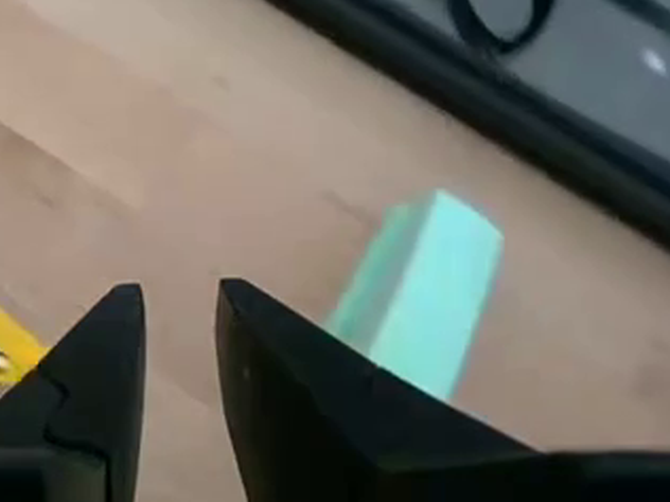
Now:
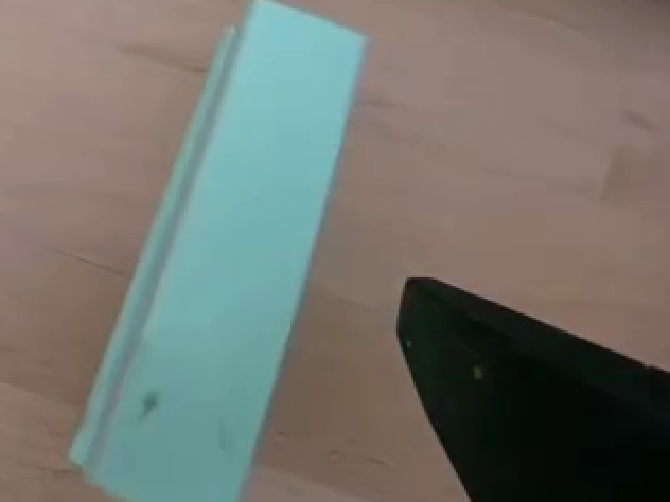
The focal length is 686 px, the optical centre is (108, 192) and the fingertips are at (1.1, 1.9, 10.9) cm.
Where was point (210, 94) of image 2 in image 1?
[389, 243]
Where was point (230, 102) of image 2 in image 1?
[421, 249]
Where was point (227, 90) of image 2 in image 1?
[420, 241]
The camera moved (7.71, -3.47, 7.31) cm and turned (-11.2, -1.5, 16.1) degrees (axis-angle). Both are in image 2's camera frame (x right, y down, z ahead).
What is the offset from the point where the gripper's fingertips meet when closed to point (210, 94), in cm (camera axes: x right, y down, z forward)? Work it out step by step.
In image 1: (389, 243)
Lens distortion: small
With the camera's turn undone = (389, 243) rotated by (11.2, 1.5, -16.1) degrees = (399, 25)
Parallax in x = 399 - 210 = 189 px
Pixels from centre = 399 - 108 = 291 px
Depth = (focal length * move right - pixels from centre * move ahead) / parallax = (686 * 7.71 - 291 * 7.31) / 189 = (5289.06 - 2127.21) / 189 = 3161.85 / 189 = 16.7 cm
Right of the camera = (x - centre x) * depth / focal length = (210 - 108) * 16.7 / 686 = 2.5 cm
Down from the camera = (y - centre y) * depth / focal length = (94 - 192) * 16.7 / 686 = -2.4 cm
From the fingertips = (right, down, depth) - fingertips = (2.5, -2.4, 16.7) - (1.1, 1.9, 10.9) = (1.4, -4.3, 5.8) cm
Would the fingertips close on that exact spot? no
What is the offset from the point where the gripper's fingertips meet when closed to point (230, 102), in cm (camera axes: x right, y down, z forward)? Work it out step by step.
In image 1: (421, 249)
Lens distortion: small
With the camera's turn undone = (421, 249) rotated by (11.2, 1.5, -16.1) degrees = (432, 22)
Parallax in x = 432 - 230 = 202 px
Pixels from centre = 432 - 108 = 324 px
Depth = (focal length * move right - pixels from centre * move ahead) / parallax = (686 * 7.71 - 324 * 7.31) / 202 = (5289.06 - 2368.44) / 202 = 2920.62 / 202 = 14.5 cm
Right of the camera = (x - centre x) * depth / focal length = (230 - 108) * 14.5 / 686 = 2.6 cm
Down from the camera = (y - centre y) * depth / focal length = (102 - 192) * 14.5 / 686 = -1.9 cm
From the fingertips = (right, down, depth) - fingertips = (2.6, -1.9, 14.5) - (1.1, 1.9, 10.9) = (1.5, -3.8, 3.6) cm
Would the fingertips close on that exact spot? no
